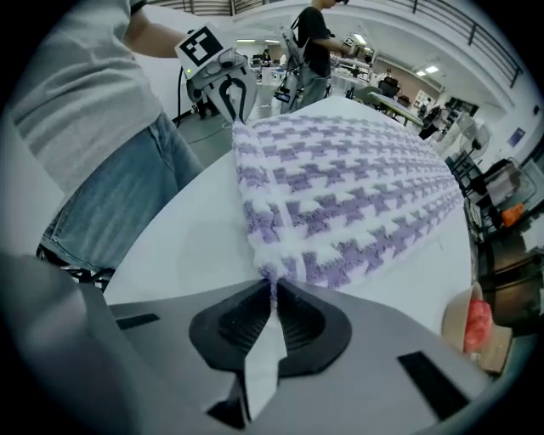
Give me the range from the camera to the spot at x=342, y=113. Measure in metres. around 0.264 metres
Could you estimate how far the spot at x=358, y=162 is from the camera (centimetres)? around 17.5 centimetres
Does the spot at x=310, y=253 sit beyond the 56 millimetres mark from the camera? yes
